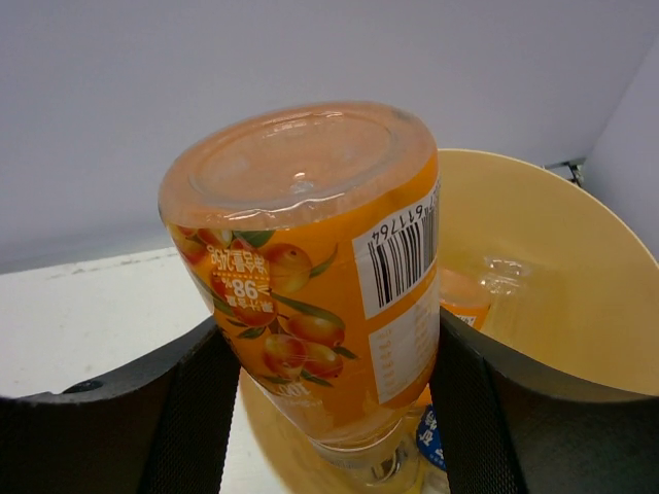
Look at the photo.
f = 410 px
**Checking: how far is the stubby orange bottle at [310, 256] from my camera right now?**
The camera is 0.078 m from the stubby orange bottle at [310, 256].

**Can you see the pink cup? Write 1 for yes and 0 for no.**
0

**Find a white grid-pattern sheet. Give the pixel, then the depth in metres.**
There isn't a white grid-pattern sheet in this view.

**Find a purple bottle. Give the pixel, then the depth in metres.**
I can't answer that: there isn't a purple bottle in the photo.

